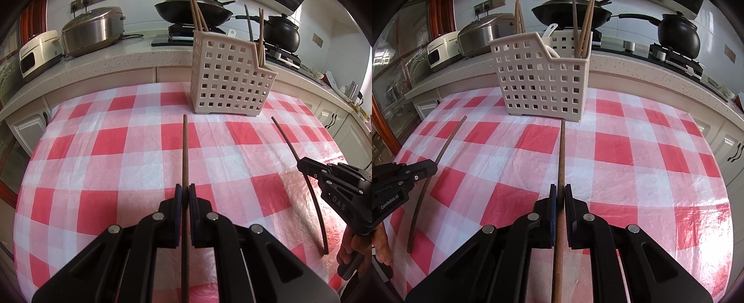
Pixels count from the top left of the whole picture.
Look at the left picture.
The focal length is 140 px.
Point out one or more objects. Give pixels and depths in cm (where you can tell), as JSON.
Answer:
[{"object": "white perforated utensil basket", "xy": [228, 77], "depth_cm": 20.2}, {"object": "white appliance", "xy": [39, 54]}, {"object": "steel rice cooker", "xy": [92, 28]}, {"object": "red-and-white checked tablecloth", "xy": [111, 144], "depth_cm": 20.2}, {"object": "speckled counter", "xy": [130, 60], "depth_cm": 25.7}]

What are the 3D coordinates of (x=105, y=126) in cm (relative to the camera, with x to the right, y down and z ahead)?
(-14.5, -4.9, 22.9)

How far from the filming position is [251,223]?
5.50 inches

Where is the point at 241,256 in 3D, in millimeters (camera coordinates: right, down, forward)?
(23, 43, 46)

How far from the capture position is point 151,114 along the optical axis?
0.25m

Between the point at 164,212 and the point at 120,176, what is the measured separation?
11.4 centimetres

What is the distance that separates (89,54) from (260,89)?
57.1cm

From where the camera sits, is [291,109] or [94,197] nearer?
[94,197]

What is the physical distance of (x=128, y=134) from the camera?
0.22m

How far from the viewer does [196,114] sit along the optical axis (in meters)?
0.26

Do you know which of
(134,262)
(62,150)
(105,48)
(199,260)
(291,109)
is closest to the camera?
(134,262)

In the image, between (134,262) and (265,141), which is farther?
(265,141)

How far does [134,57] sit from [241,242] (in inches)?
13.89

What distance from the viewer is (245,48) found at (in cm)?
15.9

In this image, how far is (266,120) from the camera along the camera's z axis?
0.27 meters

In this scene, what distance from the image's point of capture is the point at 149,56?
0.854ft

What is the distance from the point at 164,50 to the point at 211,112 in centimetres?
17.6

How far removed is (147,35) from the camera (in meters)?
0.60
